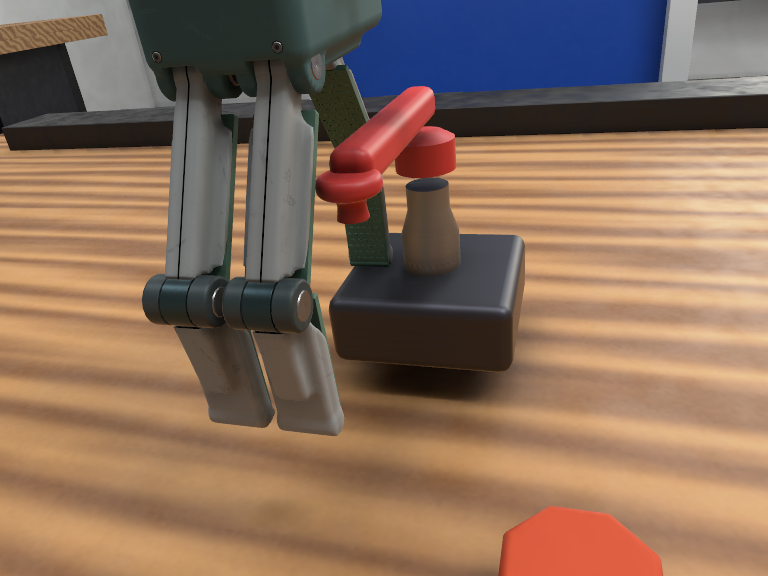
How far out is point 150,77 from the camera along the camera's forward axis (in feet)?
20.490

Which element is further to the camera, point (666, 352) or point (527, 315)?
point (527, 315)

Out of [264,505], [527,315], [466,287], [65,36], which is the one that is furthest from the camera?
[65,36]

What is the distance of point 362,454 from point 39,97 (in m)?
3.931

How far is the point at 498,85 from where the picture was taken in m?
1.387

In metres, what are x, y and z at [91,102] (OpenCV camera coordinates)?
(-2.715, -1.722, 5.541)

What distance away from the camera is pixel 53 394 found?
0.414m

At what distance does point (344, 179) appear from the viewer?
0.724 ft

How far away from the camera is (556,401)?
0.355 metres

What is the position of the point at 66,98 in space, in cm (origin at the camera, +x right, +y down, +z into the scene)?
(-195.7, -116.8, 368.0)

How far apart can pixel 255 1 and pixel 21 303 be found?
0.469m

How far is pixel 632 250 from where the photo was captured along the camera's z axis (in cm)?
52.0

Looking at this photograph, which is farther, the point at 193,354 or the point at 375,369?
the point at 375,369

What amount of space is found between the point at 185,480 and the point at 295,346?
15.2cm

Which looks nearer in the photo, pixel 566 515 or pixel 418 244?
pixel 566 515

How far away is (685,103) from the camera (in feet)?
2.657

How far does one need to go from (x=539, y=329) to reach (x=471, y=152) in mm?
467

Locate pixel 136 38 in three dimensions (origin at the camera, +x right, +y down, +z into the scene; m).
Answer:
(-2.520, -2.540, 6.079)

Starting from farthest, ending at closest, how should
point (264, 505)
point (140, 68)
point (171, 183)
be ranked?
1. point (140, 68)
2. point (264, 505)
3. point (171, 183)

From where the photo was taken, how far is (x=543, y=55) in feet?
4.367

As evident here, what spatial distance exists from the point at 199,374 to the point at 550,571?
15.3 cm

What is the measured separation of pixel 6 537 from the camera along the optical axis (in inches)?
12.02

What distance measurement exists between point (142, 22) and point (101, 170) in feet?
2.743
